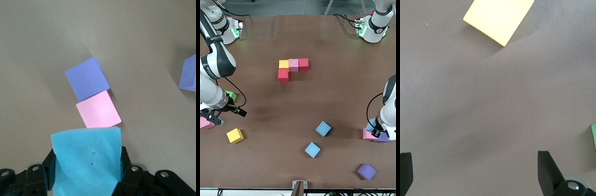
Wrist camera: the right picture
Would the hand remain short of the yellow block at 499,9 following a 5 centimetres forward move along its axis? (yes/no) Yes.
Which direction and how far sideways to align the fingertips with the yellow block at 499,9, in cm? 2 centimetres right or so.
